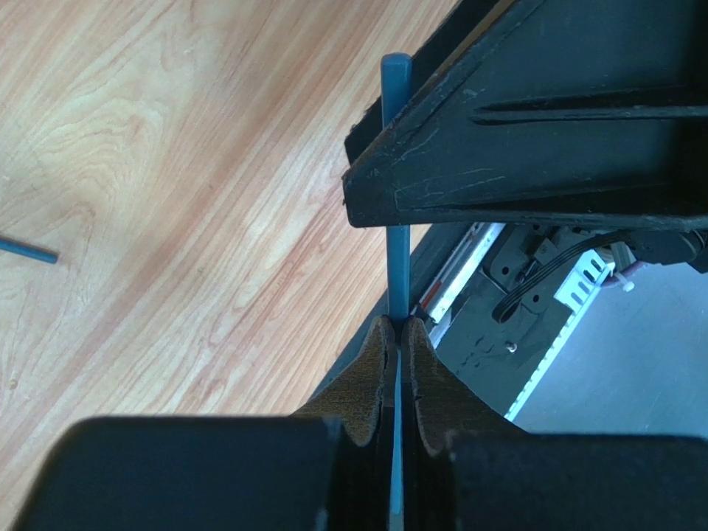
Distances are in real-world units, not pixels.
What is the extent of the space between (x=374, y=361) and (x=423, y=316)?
23.6 centimetres

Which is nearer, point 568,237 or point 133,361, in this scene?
point 133,361

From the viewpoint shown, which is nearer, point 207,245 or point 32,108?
point 32,108

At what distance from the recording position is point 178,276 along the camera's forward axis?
0.272 m

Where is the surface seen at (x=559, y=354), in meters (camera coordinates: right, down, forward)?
(0.173, 0.075, 0.386)

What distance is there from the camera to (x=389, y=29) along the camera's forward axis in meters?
0.279

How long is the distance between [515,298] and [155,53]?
0.272m

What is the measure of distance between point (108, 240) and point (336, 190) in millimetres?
124

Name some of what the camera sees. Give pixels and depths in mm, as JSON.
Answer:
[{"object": "stick", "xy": [397, 260], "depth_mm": 131}]

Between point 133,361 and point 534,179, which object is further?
point 133,361

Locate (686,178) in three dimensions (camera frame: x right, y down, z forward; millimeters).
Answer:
(72, -19, 96)

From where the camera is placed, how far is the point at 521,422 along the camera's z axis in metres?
0.389

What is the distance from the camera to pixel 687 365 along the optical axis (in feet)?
1.500

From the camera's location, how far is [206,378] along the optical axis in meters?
0.291

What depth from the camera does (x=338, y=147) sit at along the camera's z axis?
28.5cm

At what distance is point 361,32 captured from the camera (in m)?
0.274

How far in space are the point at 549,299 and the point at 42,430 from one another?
33.7 centimetres

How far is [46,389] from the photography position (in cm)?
26.3
